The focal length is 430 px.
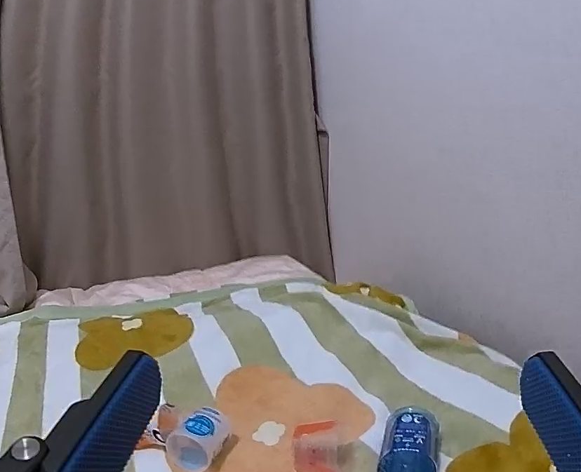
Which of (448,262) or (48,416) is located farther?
(448,262)

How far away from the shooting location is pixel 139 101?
1.083m

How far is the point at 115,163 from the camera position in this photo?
109.9 centimetres

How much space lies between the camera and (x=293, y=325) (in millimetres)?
699

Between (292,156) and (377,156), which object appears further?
(292,156)

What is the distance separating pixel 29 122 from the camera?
964 mm

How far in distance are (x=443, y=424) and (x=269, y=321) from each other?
355 mm

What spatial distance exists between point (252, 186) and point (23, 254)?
2.297 feet

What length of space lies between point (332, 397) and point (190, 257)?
0.793 m

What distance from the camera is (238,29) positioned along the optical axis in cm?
118.3

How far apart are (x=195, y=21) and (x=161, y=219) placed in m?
0.566

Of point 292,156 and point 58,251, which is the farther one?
point 292,156

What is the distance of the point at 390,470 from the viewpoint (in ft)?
1.229

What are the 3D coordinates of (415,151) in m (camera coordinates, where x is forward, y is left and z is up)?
(0.948, -0.282, 0.195)

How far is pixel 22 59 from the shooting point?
0.907m

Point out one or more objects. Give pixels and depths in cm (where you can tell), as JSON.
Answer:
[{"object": "wall", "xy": [513, 106], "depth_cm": 67.7}, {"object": "clear cup", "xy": [198, 439]}, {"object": "blue cup", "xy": [409, 449], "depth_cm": 37.1}, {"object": "orange cup", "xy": [320, 454], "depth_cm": 39.0}]

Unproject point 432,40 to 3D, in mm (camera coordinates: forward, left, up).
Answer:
(832, -299, 426)

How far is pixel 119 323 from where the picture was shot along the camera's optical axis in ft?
2.488
